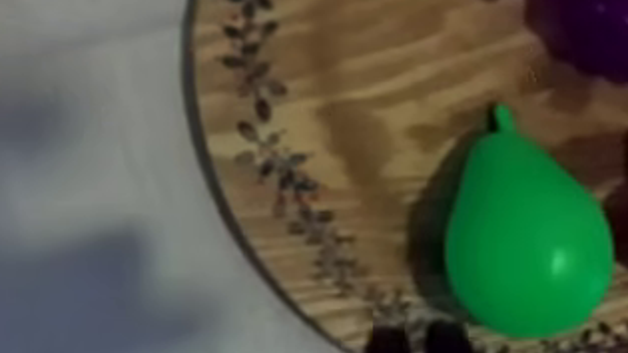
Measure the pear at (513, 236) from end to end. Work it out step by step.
Physical span ≈ 7.6 cm
Endpoints: (461, 183), (590, 314)
Apparent span = sqrt((590 - 461)^2 + (314 - 183)^2) = 184 px
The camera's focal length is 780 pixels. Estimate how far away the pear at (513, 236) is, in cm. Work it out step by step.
Depth = focal length * physical span / apparent span = 780 * 7.6 / 184 = 32.2 cm
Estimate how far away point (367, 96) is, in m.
0.34
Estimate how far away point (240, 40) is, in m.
0.31
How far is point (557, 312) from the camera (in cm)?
30.3
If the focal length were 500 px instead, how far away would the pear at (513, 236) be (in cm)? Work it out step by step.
Depth = focal length * physical span / apparent span = 500 * 7.6 / 184 = 20.7 cm
